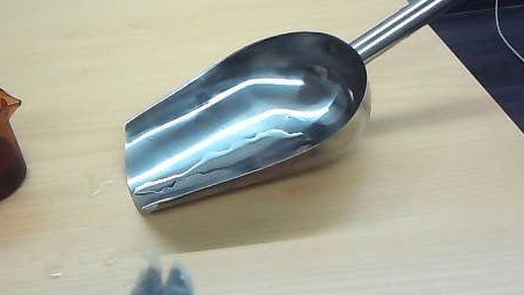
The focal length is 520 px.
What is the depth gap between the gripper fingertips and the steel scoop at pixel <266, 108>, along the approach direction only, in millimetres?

233 millimetres

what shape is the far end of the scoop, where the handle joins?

rounded

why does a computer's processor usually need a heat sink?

It draws heat away from the chip so it doesn't overheat.

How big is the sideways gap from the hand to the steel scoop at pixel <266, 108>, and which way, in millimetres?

right 40 millimetres

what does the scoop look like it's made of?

shiny metal

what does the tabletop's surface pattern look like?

light wood grain

